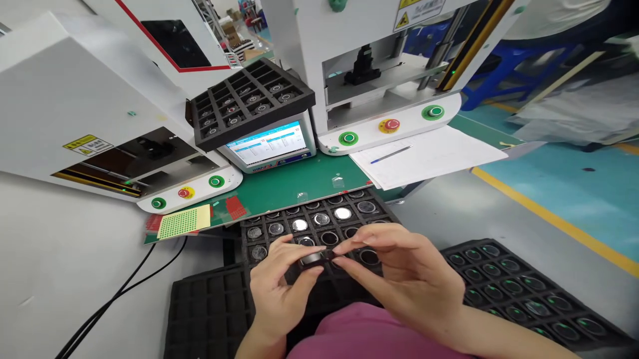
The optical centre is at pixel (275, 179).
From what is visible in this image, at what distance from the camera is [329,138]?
512 millimetres

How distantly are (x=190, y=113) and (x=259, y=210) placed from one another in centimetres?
46.7

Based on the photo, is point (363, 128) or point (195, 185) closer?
point (363, 128)

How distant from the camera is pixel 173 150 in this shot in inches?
22.96

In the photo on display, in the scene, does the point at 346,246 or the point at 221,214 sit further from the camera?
the point at 221,214

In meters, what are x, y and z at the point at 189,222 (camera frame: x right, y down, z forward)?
(-0.308, 0.205, 0.574)

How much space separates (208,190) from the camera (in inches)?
22.87

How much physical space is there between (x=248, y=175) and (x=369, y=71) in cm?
56.5

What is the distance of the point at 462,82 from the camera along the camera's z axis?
409 mm

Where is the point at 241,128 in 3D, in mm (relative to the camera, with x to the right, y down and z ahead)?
(-79, -163, 379)

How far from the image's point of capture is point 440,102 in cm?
45.3

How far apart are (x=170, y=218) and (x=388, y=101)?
0.94 metres

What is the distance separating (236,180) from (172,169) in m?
0.28

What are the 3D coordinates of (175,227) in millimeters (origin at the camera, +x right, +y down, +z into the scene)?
(-363, 231, 582)

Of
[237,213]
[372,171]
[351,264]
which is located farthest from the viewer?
[237,213]

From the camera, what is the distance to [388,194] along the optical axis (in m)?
0.89

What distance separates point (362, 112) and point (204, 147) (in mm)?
502

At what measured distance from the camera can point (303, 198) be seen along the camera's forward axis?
49.3 cm

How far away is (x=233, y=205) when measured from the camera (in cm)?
55.9

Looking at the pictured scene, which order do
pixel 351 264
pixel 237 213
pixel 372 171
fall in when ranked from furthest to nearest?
pixel 237 213
pixel 372 171
pixel 351 264

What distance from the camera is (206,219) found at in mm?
560

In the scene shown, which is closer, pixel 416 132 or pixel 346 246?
pixel 346 246

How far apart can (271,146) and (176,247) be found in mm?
739
